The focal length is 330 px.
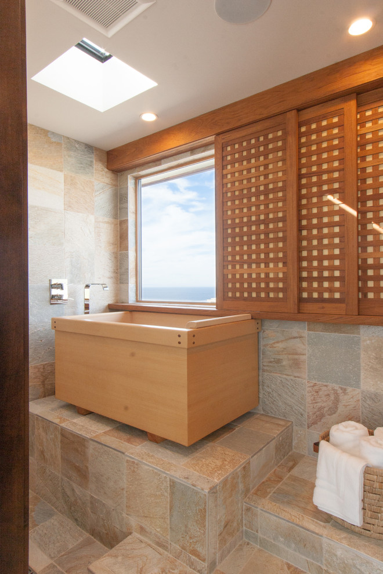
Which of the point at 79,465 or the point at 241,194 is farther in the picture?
the point at 241,194

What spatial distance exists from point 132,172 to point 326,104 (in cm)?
171

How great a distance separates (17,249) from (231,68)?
1828 mm

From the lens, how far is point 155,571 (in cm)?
128

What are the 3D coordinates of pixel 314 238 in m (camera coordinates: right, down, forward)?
(0.68, -0.27, 1.86)

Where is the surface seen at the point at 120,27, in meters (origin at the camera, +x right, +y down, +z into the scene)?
(-0.32, -1.17, 1.50)

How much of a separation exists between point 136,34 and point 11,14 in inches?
56.9

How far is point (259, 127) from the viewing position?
2.04 meters

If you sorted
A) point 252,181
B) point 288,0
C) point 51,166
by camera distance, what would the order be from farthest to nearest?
point 51,166, point 252,181, point 288,0

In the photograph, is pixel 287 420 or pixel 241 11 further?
pixel 287 420

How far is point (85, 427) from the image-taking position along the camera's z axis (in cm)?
185

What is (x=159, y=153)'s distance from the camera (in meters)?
2.58

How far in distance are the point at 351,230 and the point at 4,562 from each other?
1.80m

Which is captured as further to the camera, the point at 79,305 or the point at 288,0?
the point at 79,305

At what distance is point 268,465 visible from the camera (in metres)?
1.67

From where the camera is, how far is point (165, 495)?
1.39 meters

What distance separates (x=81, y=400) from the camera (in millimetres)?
2006

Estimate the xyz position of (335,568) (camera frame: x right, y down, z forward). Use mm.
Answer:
(531, 1042, 1233)

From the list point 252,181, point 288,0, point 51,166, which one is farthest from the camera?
point 51,166

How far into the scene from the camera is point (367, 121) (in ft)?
5.62

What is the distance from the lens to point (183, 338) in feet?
4.91

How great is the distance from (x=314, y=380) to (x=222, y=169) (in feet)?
4.76

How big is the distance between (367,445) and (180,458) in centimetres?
78
